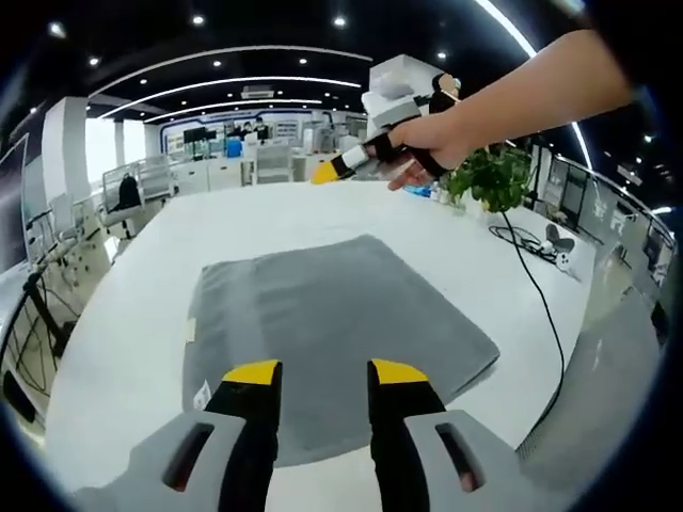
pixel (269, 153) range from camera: 2394 mm
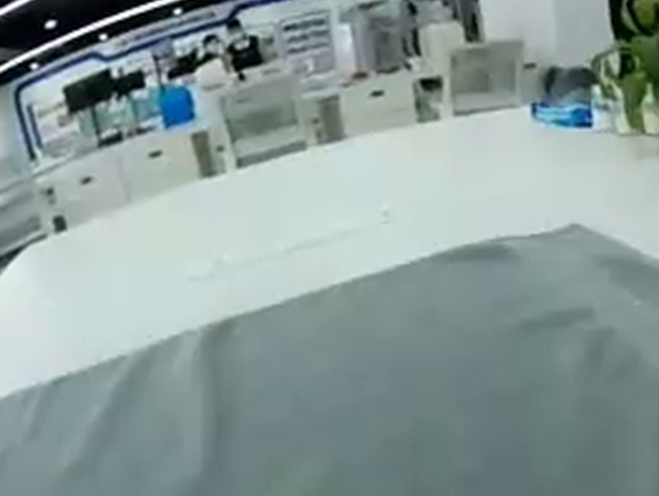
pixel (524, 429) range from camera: 254 mm
